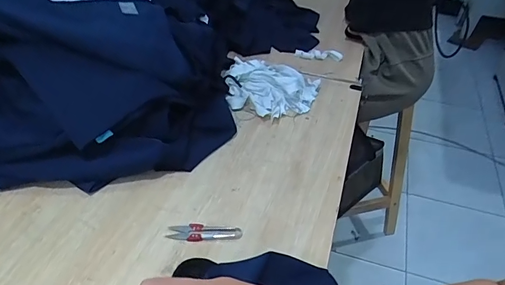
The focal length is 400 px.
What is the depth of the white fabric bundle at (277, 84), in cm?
81.2
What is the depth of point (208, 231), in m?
0.55
